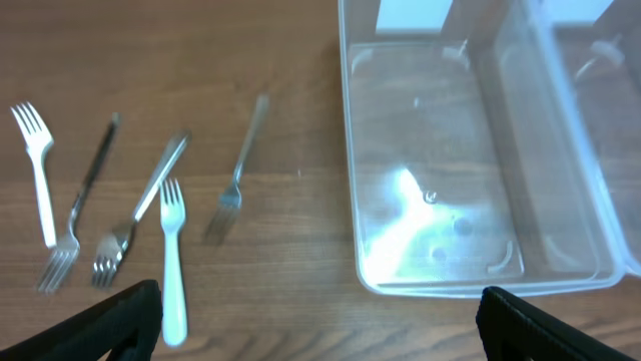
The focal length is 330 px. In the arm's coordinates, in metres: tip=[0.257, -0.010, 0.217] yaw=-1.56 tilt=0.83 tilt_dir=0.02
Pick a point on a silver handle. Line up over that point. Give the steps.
Silver handle: pixel (178, 140)
Where the gripper would land: (322, 305)
Error right in the image ≈ -0.165 m
Error up in the image ≈ 0.174 m
Image right, in the arm's axes = (cos(yaw), sin(yaw)) = (cos(-1.56), sin(-1.56)) = (0.011, -1.000)
Image up, in the arm's axes = (-sin(yaw), cos(yaw)) = (1.000, 0.011)
Move = error right × image right + error up × image up = -0.165 × (0.011, -1.000) + 0.174 × (1.000, 0.011) = (0.172, 0.167) m
Goal = tip + move = (0.257, -0.010) + (0.172, 0.167) = (0.429, 0.157) m
Distance to move = √(0.172² + 0.167²) = 0.240 m
Lined up to begin with (within 0.02 m)? 0.240 ≥ 0.02, so no
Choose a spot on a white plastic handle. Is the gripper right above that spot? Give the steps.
White plastic handle: pixel (174, 310)
Where the gripper would land: (322, 305)
Error right in the image ≈ -0.138 m
Error up in the image ≈ -0.007 m
Image right, in the arm's axes = (cos(yaw), sin(yaw)) = (cos(-1.56), sin(-1.56)) = (0.011, -1.000)
Image up, in the arm's axes = (-sin(yaw), cos(yaw)) = (1.000, 0.011)
Move = error right × image right + error up × image up = -0.138 × (0.011, -1.000) + (-0.007) × (1.000, 0.011) = (-0.009, 0.138) m
Goal = tip + move = (0.257, -0.010) + (-0.009, 0.138) = (0.248, 0.128) m
Distance to move = √((-0.009)² + 0.138²) = 0.138 m
Lined up (within 0.02 m)? 0.138 ≥ 0.02, so no
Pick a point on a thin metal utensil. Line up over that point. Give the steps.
Thin metal utensil: pixel (65, 251)
Where the gripper would land: (322, 305)
Error right in the image ≈ -0.260 m
Error up in the image ≈ 0.048 m
Image right, in the arm's axes = (cos(yaw), sin(yaw)) = (cos(-1.56), sin(-1.56)) = (0.011, -1.000)
Image up, in the arm's axes = (-sin(yaw), cos(yaw)) = (1.000, 0.011)
Move = error right × image right + error up × image up = -0.260 × (0.011, -1.000) + 0.048 × (1.000, 0.011) = (0.045, 0.261) m
Goal = tip + move = (0.257, -0.010) + (0.045, 0.261) = (0.302, 0.251) m
Distance to move = √(0.045² + 0.261²) = 0.265 m
Lined up to begin with (within 0.02 m)? 0.265 ≥ 0.02, so no
